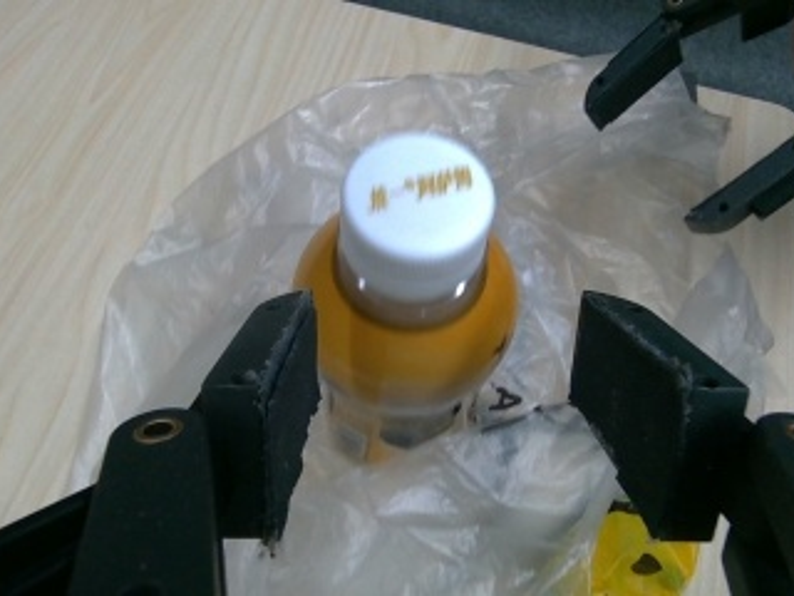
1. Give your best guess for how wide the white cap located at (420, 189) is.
2.8 cm.
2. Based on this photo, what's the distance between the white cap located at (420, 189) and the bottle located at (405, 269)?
1.5 cm.
